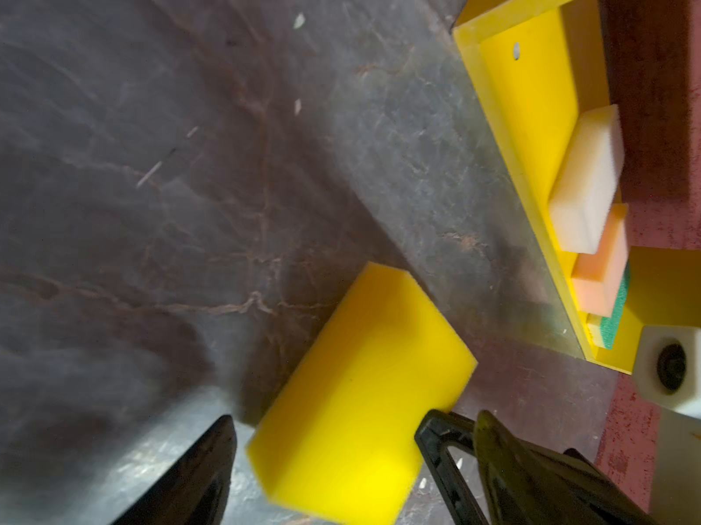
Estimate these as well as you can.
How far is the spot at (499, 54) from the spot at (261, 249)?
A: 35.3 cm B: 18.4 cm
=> B
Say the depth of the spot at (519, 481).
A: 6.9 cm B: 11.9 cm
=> A
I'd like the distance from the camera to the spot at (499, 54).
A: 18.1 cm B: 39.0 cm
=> A
